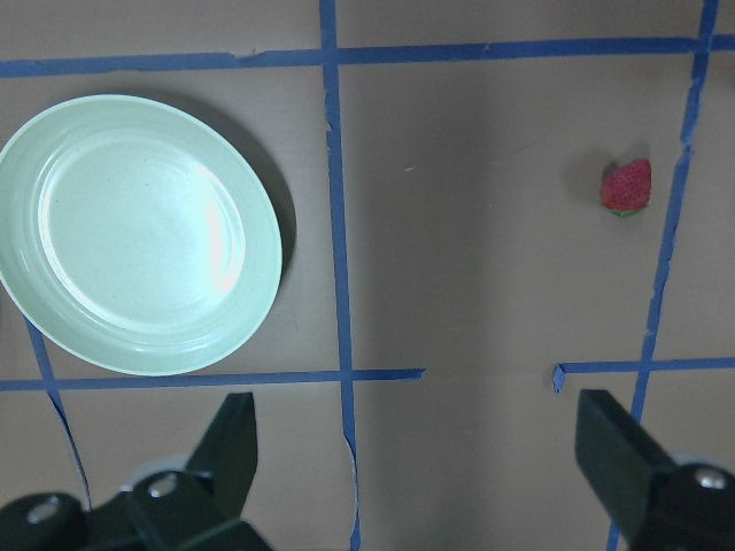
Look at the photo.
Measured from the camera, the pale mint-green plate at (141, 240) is 38.0 centimeters away.
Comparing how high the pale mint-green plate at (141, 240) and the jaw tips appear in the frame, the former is higher.
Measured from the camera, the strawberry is 34.6 centimeters away.
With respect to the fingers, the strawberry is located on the right.
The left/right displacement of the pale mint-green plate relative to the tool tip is 18.3 centimeters left.
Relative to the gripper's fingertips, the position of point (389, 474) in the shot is lower.
